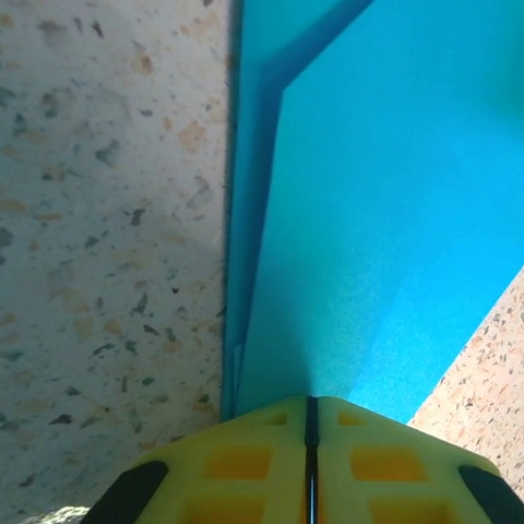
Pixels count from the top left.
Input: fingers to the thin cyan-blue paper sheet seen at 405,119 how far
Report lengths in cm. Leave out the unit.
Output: 6.5
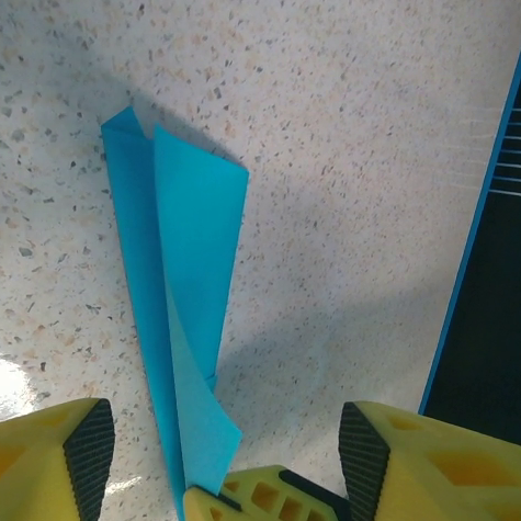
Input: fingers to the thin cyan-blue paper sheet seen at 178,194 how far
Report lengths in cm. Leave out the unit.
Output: 9.9
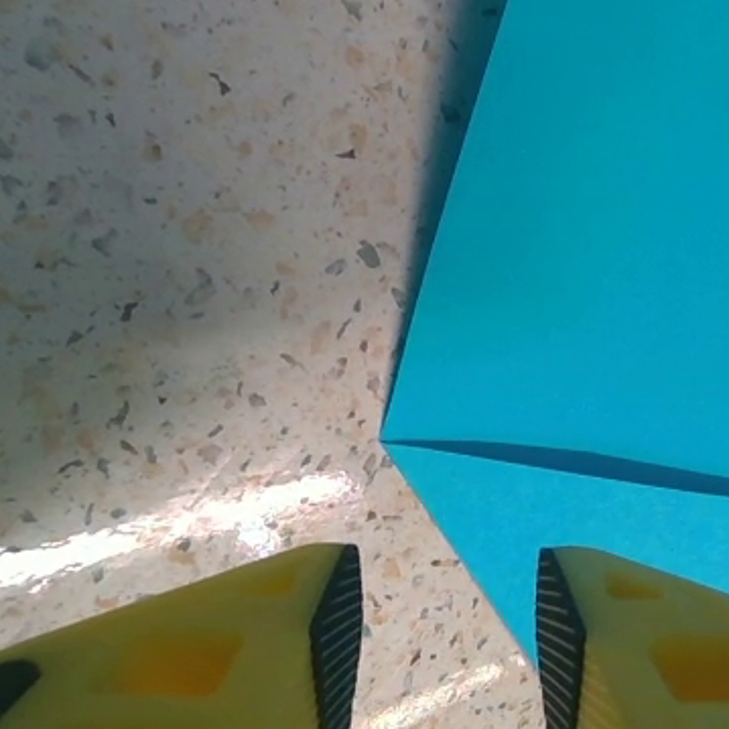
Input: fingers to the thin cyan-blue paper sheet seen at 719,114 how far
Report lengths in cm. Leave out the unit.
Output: 8.7
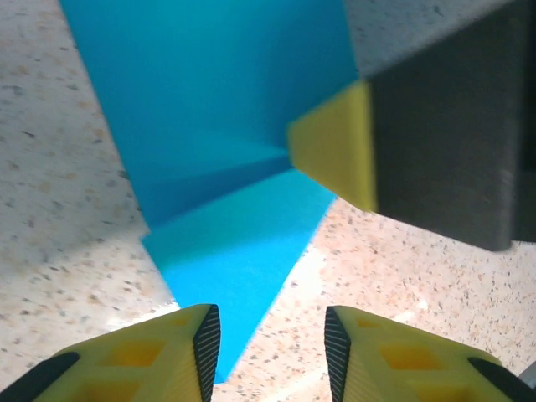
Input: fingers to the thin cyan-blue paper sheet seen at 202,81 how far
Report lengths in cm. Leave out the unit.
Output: 9.9
